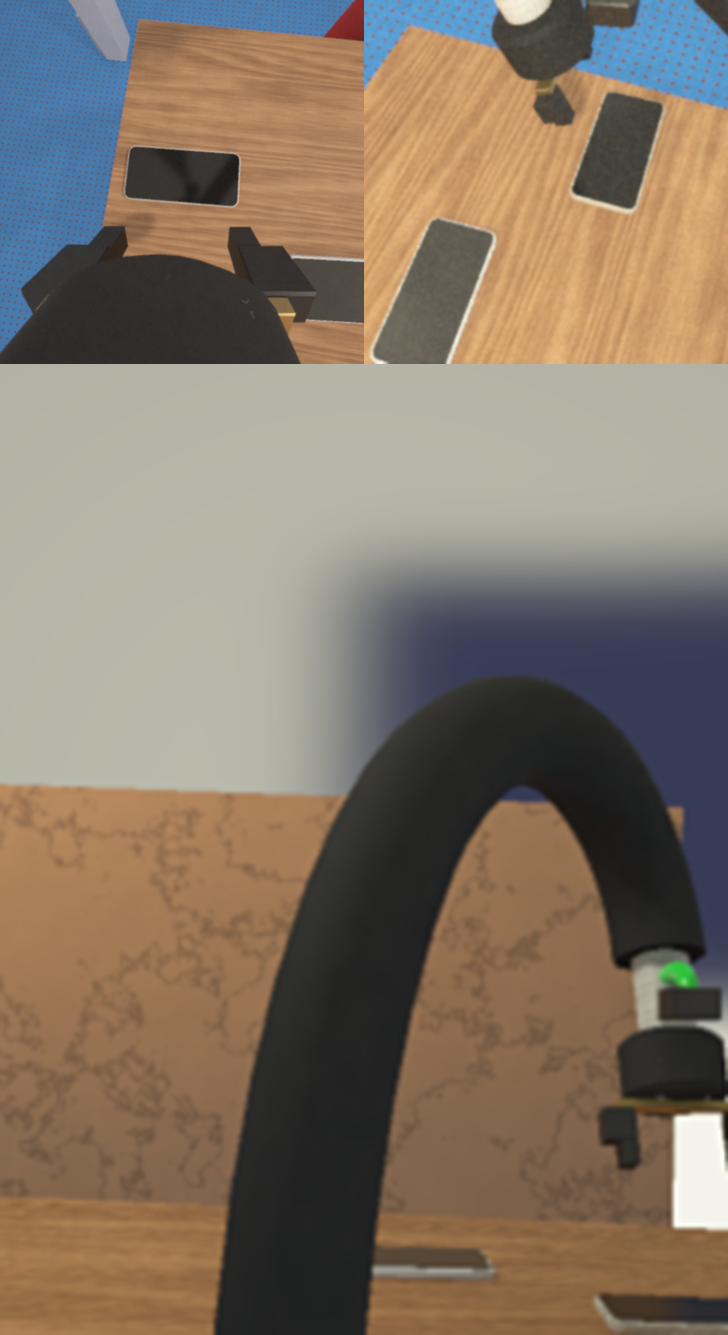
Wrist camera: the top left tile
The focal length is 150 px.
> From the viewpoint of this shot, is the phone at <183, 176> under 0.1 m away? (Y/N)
N
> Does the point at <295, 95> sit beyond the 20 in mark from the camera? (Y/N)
N
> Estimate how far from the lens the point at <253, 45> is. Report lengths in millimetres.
203
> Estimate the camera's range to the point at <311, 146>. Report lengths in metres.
0.190
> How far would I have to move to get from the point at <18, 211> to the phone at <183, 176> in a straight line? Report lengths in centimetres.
154.1
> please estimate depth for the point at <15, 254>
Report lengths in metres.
1.155
